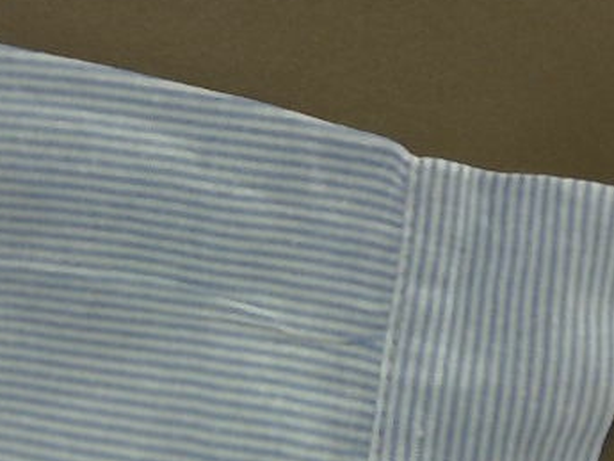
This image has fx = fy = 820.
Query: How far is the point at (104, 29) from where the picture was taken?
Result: 17 cm.
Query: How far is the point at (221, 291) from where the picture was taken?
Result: 16 cm.
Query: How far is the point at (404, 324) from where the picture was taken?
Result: 15 cm.
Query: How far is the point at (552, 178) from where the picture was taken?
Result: 15 cm.
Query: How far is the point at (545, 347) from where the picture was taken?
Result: 15 cm.
